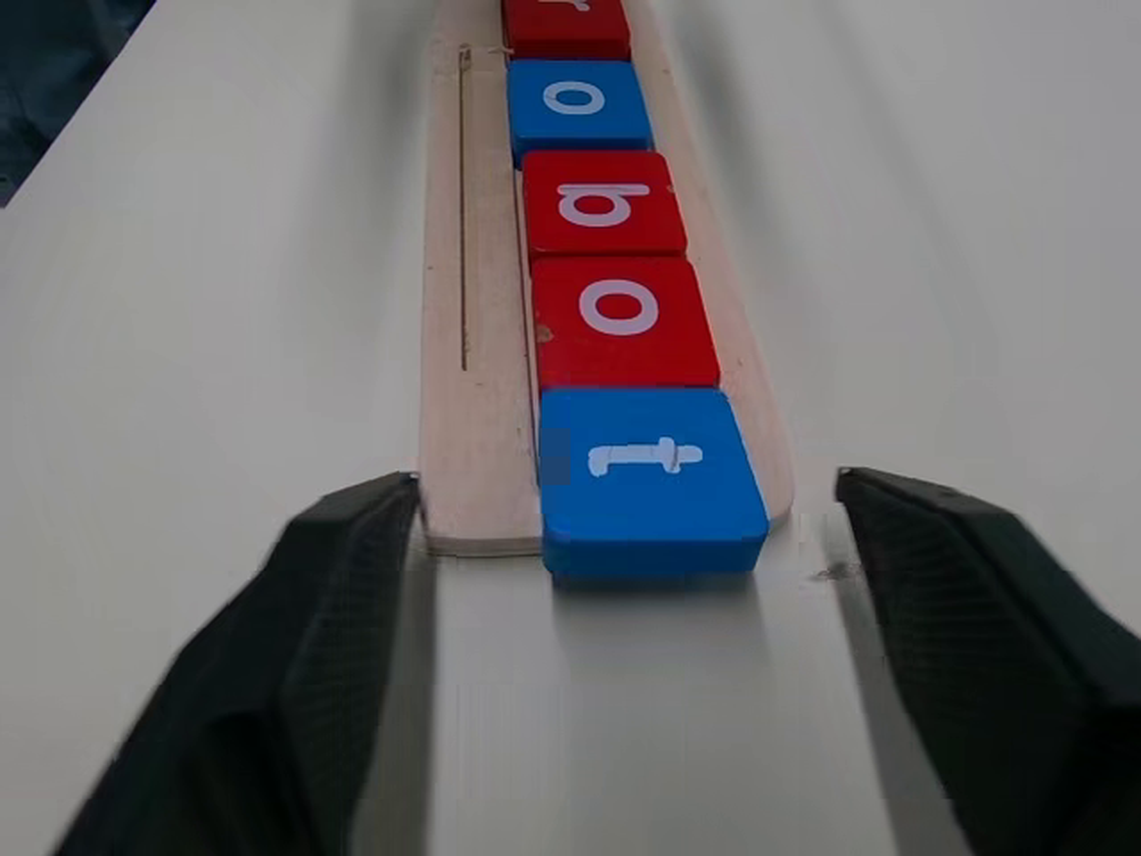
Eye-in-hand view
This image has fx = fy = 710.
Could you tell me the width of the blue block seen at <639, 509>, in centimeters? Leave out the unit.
3.1
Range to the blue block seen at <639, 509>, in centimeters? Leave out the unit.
9.7
